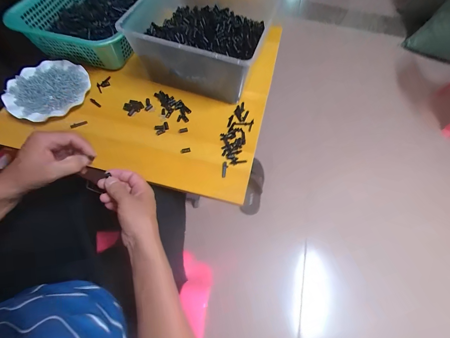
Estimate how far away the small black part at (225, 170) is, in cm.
48.6
